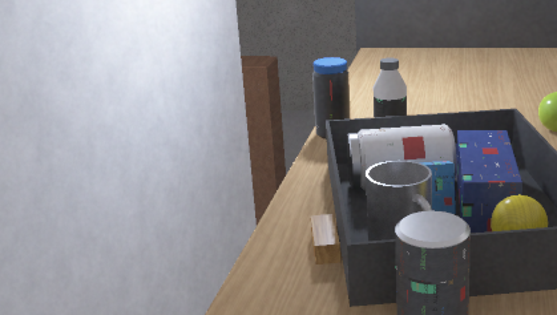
The camera sees the jar @ (x=330, y=92) at a depth of 1.247 m.
Looking through the camera, the block @ (x=325, y=239) is about 0.900 m away.
In terms of distance to the camera, between the box @ (x=484, y=176) and the point at (x=97, y=149) the larger belongs to the point at (x=97, y=149).
The depth of the mug @ (x=395, y=198) is 0.868 m.
The estimated depth of the point at (x=331, y=148) from the camera is 1.041 m.
From the lens, the point at (x=436, y=222) is about 0.735 m away.
Measured from the camera, the point at (x=509, y=176) is 0.913 m away.
